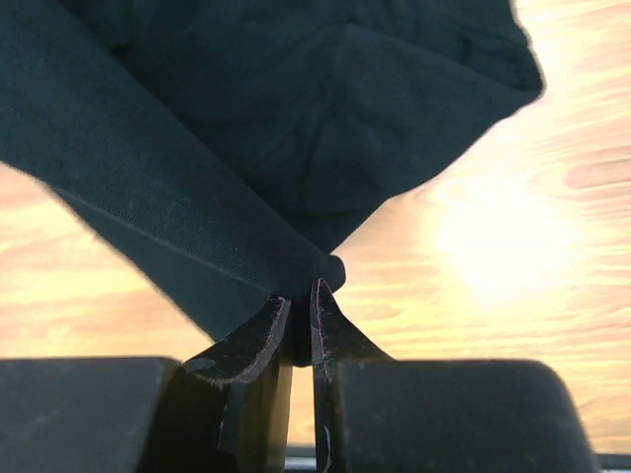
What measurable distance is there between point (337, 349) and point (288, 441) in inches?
0.92

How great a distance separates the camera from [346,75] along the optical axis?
23.0 cm

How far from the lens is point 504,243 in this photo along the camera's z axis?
0.796 ft

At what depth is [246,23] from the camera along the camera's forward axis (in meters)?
0.234

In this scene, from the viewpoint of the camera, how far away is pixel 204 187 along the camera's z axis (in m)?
0.178

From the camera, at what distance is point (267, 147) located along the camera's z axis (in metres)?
0.250

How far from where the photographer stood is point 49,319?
1.063 ft

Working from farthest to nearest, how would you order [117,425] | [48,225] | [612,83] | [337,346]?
[48,225] → [612,83] → [337,346] → [117,425]

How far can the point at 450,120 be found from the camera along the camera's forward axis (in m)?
0.226

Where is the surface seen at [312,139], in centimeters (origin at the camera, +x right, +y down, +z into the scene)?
(-0.3, -6.2, 24.3)

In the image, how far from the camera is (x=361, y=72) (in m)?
0.229

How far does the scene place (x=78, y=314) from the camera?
0.317 metres

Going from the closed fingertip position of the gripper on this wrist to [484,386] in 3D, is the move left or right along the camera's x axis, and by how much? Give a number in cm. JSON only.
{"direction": "right", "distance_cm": 1.9}

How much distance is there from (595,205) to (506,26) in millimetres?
116

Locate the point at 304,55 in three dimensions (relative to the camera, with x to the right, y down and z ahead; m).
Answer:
(-0.008, -0.110, 0.232)

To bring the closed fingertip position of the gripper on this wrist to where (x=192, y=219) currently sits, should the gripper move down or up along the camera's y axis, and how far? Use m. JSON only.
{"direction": "up", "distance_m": 0.028}

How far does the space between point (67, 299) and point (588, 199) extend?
0.381 meters

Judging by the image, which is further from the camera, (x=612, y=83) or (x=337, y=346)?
(x=612, y=83)

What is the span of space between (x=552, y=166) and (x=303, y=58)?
0.527 ft

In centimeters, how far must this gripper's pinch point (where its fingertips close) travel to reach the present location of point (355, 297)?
12.6

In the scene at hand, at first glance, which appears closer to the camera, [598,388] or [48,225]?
[598,388]

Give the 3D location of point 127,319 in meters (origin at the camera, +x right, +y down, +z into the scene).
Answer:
(-0.151, 0.064, 0.309)

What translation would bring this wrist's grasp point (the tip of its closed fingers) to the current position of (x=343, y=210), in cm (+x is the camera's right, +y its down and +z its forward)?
(2.2, -3.7, 9.8)

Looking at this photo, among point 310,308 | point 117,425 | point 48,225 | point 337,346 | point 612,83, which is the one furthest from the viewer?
point 48,225

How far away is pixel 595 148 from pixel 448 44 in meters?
0.103

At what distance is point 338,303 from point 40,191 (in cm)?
24.1

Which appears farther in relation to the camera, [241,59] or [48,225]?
[48,225]
